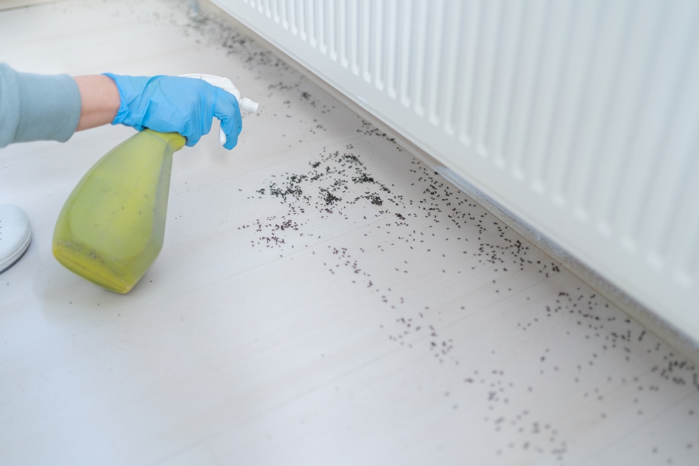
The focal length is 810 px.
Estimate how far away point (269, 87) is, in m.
1.23
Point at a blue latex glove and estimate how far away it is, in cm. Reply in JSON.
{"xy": [177, 106], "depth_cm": 85.6}
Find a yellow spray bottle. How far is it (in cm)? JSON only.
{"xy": [123, 206], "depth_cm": 80.4}
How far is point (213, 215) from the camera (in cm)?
95.5
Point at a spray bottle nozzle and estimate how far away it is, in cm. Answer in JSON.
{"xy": [228, 88], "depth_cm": 92.9}
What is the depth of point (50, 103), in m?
0.80
